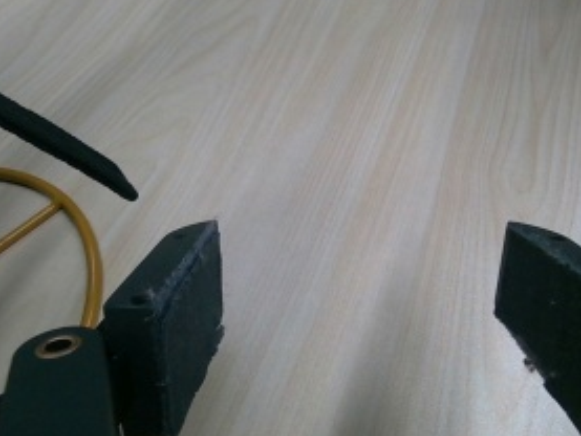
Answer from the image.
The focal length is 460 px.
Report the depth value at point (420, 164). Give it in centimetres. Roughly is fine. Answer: 20
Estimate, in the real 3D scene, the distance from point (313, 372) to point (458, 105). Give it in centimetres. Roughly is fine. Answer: 15
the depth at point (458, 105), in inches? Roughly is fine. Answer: 9
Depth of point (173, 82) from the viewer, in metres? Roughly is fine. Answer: 0.25
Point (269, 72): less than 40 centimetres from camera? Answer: yep
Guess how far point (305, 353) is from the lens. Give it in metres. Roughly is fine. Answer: 0.16
